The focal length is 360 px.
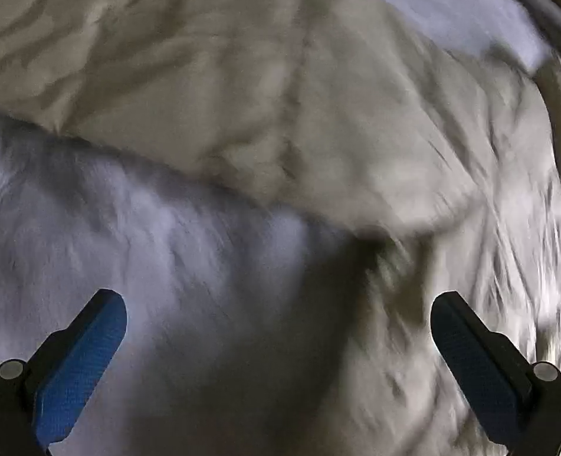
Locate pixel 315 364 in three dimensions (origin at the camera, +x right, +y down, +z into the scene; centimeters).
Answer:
(1.7, 6.4, 16.2)

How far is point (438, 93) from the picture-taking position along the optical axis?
0.665 feet

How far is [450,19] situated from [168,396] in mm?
385

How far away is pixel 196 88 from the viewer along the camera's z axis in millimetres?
137

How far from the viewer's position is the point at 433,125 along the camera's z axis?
0.195m

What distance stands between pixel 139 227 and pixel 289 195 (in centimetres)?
6.1

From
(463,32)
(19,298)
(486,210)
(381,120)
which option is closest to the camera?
(19,298)

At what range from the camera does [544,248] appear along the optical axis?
0.890 feet

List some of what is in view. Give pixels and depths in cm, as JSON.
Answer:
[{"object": "blanket", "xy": [194, 70], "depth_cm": 13.7}]

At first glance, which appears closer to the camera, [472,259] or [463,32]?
[472,259]

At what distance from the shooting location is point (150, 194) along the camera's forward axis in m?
0.141

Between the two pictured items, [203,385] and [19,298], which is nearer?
[19,298]

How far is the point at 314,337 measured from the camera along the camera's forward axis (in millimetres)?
165

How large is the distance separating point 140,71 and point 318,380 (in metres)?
0.158

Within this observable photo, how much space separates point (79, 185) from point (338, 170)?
108mm

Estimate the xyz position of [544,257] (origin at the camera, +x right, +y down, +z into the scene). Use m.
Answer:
(0.240, 0.035, 0.268)

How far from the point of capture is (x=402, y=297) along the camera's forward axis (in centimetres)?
17.0

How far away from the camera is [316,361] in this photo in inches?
6.39
